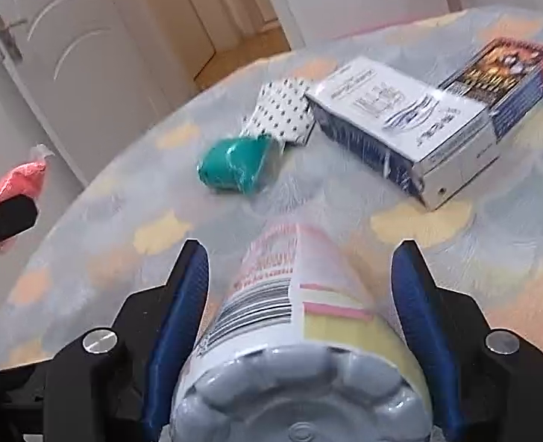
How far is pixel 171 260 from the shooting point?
1.026 ft

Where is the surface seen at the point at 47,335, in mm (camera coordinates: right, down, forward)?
(-171, 93, 314)

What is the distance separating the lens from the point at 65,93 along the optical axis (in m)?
1.648

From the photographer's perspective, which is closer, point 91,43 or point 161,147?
point 161,147

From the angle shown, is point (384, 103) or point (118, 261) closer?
point (384, 103)

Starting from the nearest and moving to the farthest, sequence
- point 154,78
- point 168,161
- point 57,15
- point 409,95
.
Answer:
point 409,95
point 168,161
point 57,15
point 154,78

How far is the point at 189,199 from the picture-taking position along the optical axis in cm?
36.0

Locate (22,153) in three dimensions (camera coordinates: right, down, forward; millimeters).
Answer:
(-956, -219, 1548)

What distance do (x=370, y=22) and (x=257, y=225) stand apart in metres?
1.662

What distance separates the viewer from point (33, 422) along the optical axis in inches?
2.93

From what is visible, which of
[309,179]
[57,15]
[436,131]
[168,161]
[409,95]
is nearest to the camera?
[436,131]

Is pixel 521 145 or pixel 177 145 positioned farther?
pixel 177 145

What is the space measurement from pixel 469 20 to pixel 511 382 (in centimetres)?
38.6

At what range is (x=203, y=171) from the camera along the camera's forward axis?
13.39 inches

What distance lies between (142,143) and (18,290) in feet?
0.686

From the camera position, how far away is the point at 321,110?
1.009 ft

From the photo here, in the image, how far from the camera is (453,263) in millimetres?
208

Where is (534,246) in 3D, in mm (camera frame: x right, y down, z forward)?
(121, 16, 189)

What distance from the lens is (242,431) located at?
0.084 m

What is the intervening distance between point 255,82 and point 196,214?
0.637 feet

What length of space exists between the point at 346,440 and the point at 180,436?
3.2 centimetres

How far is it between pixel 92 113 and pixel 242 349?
192.7 centimetres

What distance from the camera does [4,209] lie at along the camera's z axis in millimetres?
206
